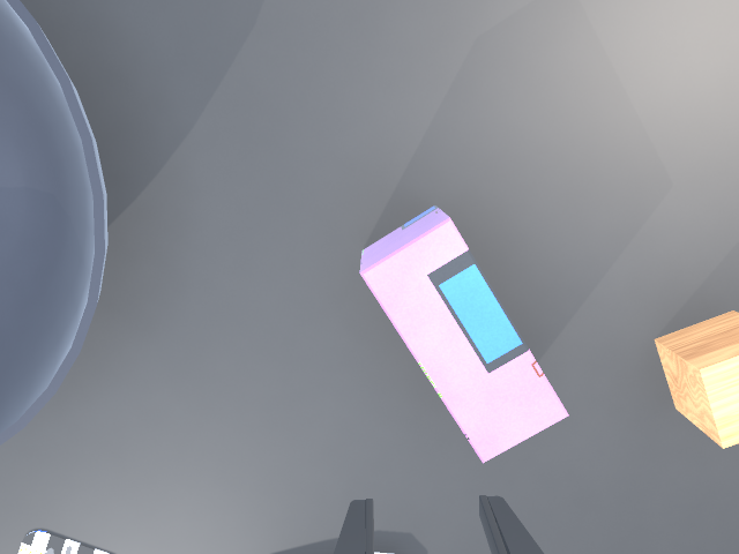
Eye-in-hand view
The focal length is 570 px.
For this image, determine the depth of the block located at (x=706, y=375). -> 19.9 centimeters
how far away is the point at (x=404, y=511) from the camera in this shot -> 24.8 centimeters
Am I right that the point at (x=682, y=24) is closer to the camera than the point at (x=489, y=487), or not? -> Yep
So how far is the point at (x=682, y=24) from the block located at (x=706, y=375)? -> 12.6 centimeters
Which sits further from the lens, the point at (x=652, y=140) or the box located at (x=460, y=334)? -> The point at (x=652, y=140)
